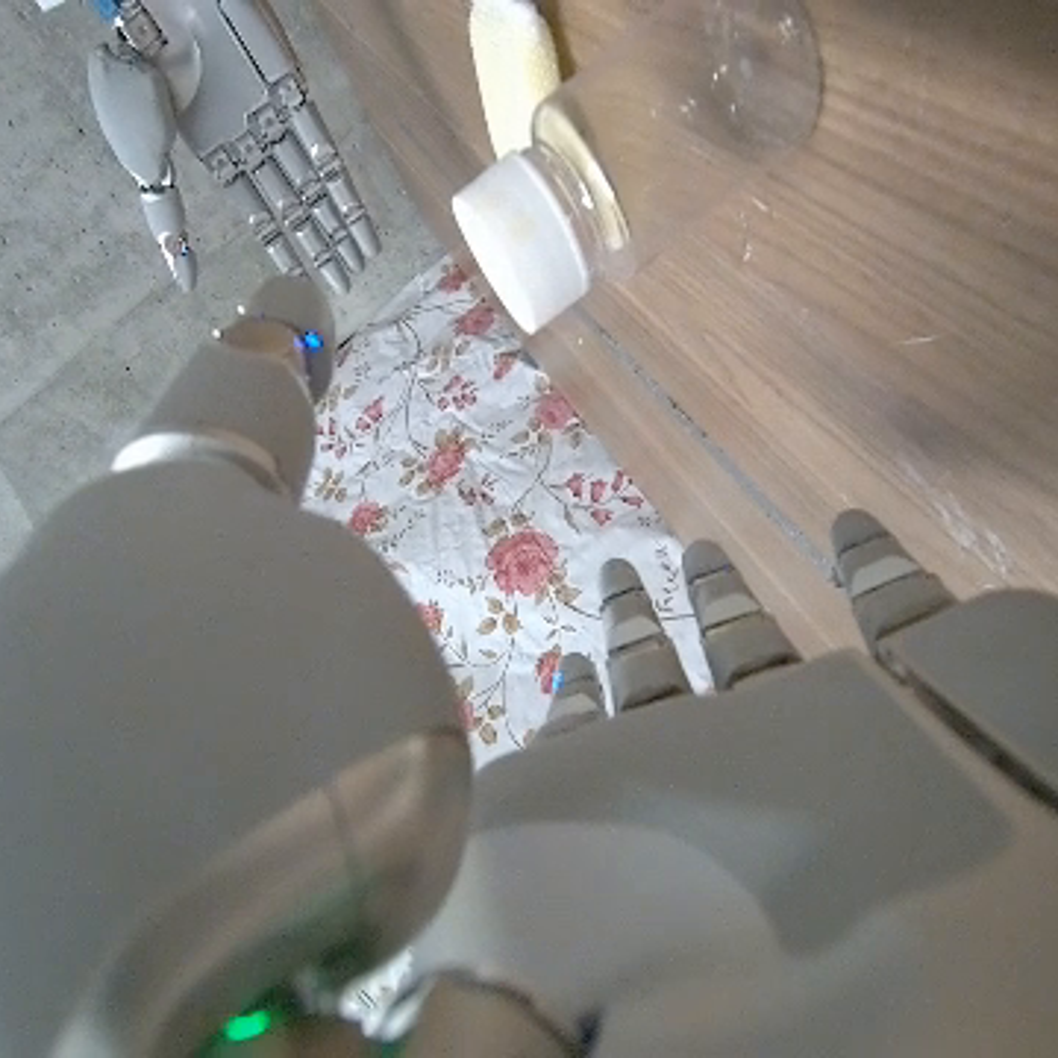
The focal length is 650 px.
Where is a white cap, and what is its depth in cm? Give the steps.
Position in the image: (506, 207)
Endpoints: (481, 270), (566, 213)
Apparent span = √((566 − 481)² + (270 − 213)²) = 102 px
True span ≈ 2.4 cm
Distance from the camera = focal length × true span / apparent span = 650 × 2.4 / 102 = 15.3 cm
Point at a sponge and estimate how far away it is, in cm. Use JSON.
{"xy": [512, 45], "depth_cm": 26.5}
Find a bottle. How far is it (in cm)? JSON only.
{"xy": [683, 113], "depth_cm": 15.2}
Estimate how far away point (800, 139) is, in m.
0.168
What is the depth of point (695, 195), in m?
0.162
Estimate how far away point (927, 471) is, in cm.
20.9
